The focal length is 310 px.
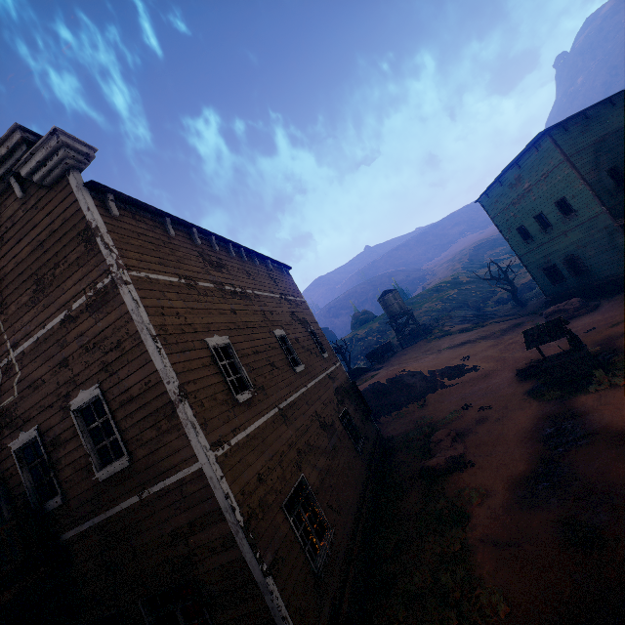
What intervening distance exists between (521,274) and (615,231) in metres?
32.9

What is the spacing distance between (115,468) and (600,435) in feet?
39.9

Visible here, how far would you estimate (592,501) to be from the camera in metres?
6.88

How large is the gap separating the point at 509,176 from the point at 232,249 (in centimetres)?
2280

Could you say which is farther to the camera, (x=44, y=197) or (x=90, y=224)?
(x=44, y=197)

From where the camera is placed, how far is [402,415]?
784 inches

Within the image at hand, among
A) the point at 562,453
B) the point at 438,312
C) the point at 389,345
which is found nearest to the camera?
the point at 562,453

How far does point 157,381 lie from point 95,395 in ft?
5.01

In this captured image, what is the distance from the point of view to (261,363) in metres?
9.18

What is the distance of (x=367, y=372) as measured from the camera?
31.5 m

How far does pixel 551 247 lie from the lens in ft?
77.0

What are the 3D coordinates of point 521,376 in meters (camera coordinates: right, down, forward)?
(10.21, 3.12, 15.23)

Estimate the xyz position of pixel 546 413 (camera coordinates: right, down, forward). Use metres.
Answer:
(8.41, 3.64, 11.24)

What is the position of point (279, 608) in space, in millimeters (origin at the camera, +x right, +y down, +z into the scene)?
(-539, 4887, 5152)

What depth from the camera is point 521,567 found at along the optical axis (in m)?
6.31

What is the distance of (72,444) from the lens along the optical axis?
6.45m

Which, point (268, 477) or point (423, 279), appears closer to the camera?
point (268, 477)

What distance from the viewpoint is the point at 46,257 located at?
6.72m

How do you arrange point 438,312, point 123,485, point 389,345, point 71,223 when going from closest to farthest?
point 123,485 < point 71,223 < point 389,345 < point 438,312

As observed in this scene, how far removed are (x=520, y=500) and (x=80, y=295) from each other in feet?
37.7

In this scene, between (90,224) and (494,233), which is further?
(494,233)

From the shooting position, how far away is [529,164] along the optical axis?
21.8 metres

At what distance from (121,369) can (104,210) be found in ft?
11.4
